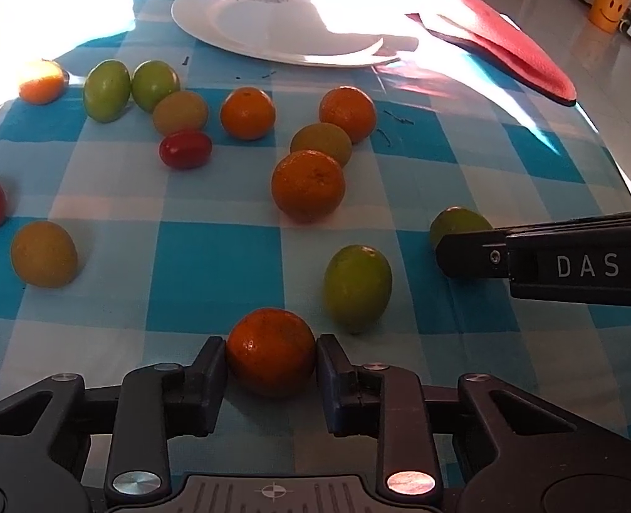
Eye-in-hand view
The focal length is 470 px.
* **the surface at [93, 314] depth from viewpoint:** 17.1cm
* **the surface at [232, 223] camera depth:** 21.3cm
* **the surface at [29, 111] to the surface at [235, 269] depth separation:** 4.1cm
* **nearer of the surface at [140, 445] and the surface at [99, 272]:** the surface at [140, 445]
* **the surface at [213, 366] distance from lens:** 11.8cm
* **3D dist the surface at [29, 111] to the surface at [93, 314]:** 15.9cm
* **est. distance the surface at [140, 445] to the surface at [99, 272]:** 13.2cm
